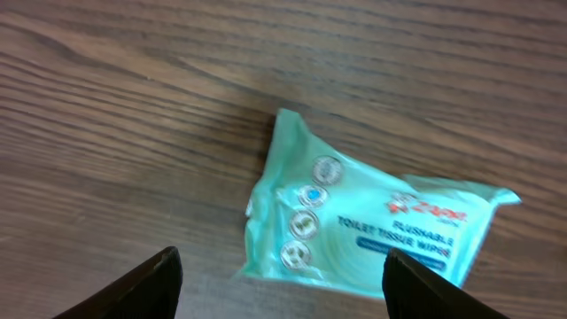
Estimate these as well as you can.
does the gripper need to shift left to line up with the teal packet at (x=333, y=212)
nope
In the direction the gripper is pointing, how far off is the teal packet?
0.047 m
